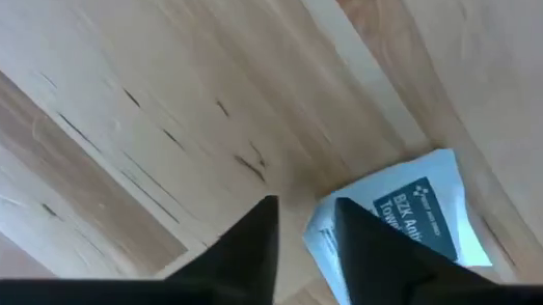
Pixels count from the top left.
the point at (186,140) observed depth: 10.9 centimetres
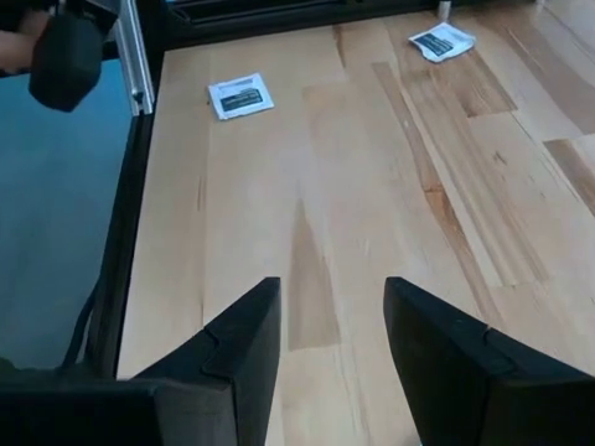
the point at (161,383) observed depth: 3.6 centimetres
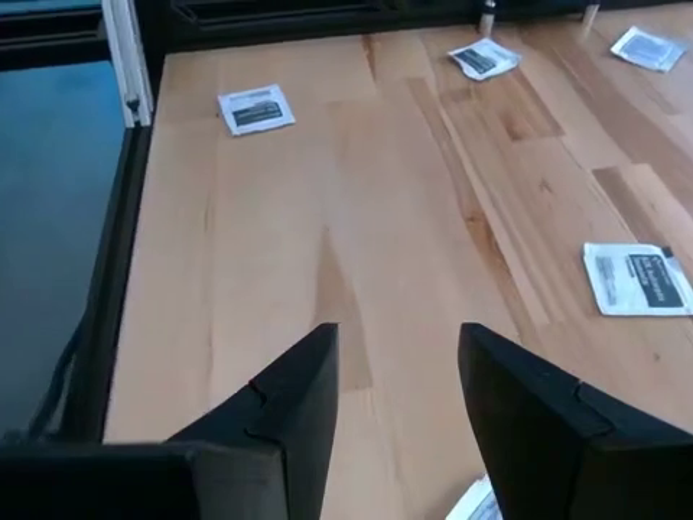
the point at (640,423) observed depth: 5.9 centimetres
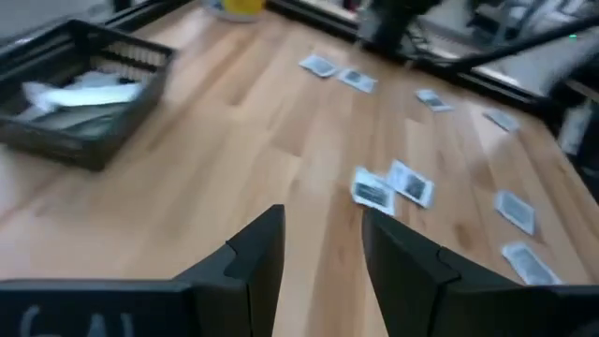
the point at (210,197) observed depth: 27.3 centimetres
